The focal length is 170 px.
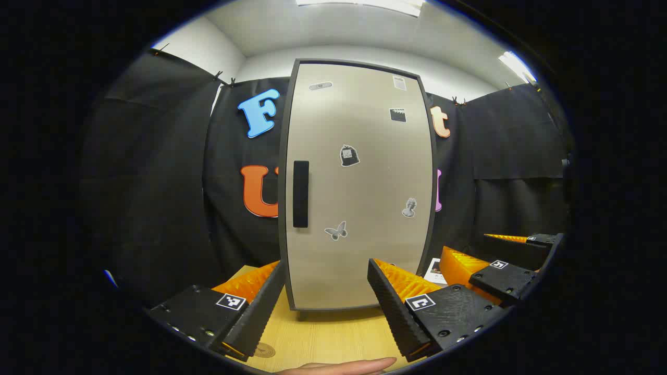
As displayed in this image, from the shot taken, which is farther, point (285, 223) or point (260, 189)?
point (260, 189)

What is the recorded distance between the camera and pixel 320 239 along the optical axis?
1.193 feet

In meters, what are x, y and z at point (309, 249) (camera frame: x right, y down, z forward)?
(-0.052, 0.160, 0.361)

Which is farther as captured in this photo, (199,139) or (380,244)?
(199,139)

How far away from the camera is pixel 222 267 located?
2.717 ft

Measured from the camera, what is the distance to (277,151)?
0.875m

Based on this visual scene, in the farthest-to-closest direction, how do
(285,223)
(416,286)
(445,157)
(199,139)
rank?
(445,157)
(199,139)
(285,223)
(416,286)

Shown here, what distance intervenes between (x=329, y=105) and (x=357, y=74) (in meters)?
0.160

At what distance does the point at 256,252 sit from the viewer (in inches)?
32.80

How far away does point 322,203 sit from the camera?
362 millimetres

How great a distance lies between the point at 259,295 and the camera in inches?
3.08

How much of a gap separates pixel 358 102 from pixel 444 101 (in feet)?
3.819

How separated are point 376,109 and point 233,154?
2.796ft

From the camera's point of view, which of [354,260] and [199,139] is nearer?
[354,260]

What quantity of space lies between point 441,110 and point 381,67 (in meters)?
0.919

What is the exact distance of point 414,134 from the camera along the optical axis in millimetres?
380

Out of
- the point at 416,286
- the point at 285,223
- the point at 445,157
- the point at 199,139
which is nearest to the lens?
the point at 416,286

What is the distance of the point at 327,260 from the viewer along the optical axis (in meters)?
0.366

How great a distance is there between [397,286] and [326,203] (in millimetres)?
279

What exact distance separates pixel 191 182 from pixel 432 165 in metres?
1.095

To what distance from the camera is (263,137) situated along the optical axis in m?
0.879

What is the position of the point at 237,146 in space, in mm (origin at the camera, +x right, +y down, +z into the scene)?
(-565, -287, 860)

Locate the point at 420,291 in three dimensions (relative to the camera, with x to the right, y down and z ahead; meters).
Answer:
(0.058, 0.077, 0.078)
